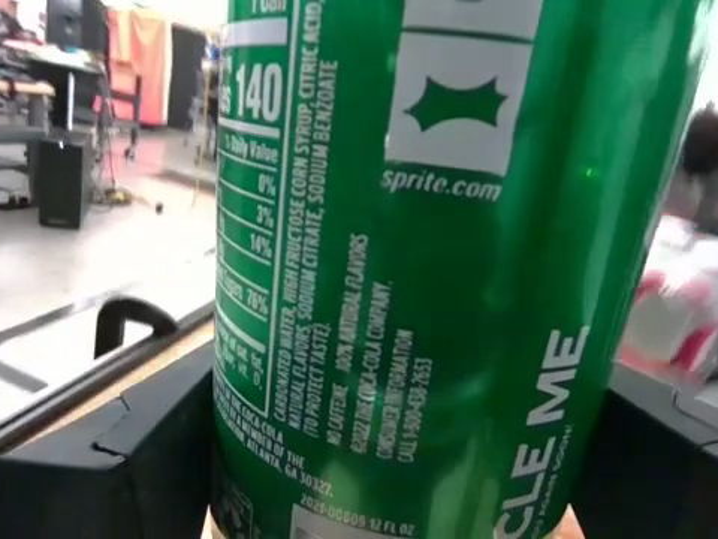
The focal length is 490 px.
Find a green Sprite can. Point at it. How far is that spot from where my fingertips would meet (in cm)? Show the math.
Where the fingertips would meet: pixel (383, 358), depth ≈ 11.0 cm
Green Sprite can: pixel (449, 129), depth ≈ 5.2 cm
Forward = object depth − fingertip depth = 5.2 − 11.0 = -5.8 cm
Right of the fingertips ≈ 0.2 cm
Down from the fingertips ≈ -3.4 cm
Straight-line distance = √(forward² + right² + down²) = √((-5.8)² + 0.2² + (-3.4)²) = 6.7 cm
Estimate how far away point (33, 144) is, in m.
3.006
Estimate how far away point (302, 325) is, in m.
0.061
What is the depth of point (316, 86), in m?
0.054
